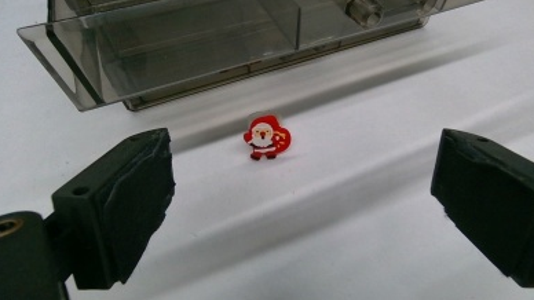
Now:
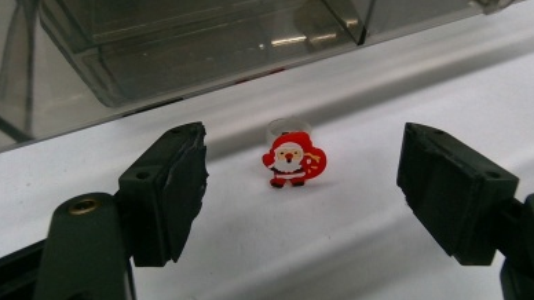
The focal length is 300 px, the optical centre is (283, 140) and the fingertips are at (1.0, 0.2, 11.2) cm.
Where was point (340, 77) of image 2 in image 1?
[306, 81]
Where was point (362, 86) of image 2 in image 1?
[323, 87]
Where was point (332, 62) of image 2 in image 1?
[300, 71]
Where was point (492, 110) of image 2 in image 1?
[421, 103]
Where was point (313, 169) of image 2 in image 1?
[281, 144]
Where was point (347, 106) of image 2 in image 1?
[311, 102]
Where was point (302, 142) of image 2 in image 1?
[271, 123]
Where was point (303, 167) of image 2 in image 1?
[274, 142]
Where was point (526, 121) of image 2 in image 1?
[446, 111]
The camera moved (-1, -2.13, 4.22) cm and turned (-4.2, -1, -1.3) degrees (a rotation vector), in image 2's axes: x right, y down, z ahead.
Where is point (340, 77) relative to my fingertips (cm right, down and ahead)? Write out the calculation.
Same point in image 1: (306, 81)
Lens distortion: small
Without the rotation = (306, 81) rotated by (4.2, 1, 1.3) degrees = (313, 58)
Parallax in x = 313 − 340 = -27 px
Pixels from centre = 313 − 283 = 30 px
Depth = (focal length × move right − pixels from centre × move ahead) / parallax = (300 × (-1) − 30 × 4.22) / (-27) = (-300 − 126.6) / (-27) = -426.6 / (-27) = 15.8 cm
Right of the camera = (x − centre x) × depth / focal length = (340 − 283) × 15.8 / 300 = 3.0 cm
Down from the camera = (y − centre y) × depth / focal length = (77 − 140) × 15.8 / 300 = -3.3 cm
From the fingertips = (right, down, depth) − fingertips = (3.0, -3.3, 15.8) − (1.0, 0.2, 11.2) = (2.0, -3.5, 4.6) cm
Is that point where the fingertips would close? no
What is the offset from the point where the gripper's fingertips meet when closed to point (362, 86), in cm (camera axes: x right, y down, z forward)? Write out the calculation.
Same point in image 1: (323, 87)
Lens distortion: small
Without the rotation = (323, 87) rotated by (4.2, 1, 1.3) degrees = (330, 65)
Parallax in x = 330 − 362 = -32 px
Pixels from centre = 330 − 283 = 47 px
Depth = (focal length × move right − pixels from centre × move ahead) / parallax = (300 × (-1) − 47 × 4.22) / (-32) = (-300 − 198.34) / (-32) = -498.34 / (-32) = 15.6 cm
Right of the camera = (x − centre x) × depth / focal length = (362 − 283) × 15.6 / 300 = 4.1 cm
Down from the camera = (y − centre y) × depth / focal length = (86 − 140) × 15.6 / 300 = -2.8 cm
From the fingertips = (right, down, depth) − fingertips = (4.1, -2.8, 15.6) − (1.0, 0.2, 11.2) = (3.1, -3.0, 4.4) cm
Is that point where the fingertips would close? no
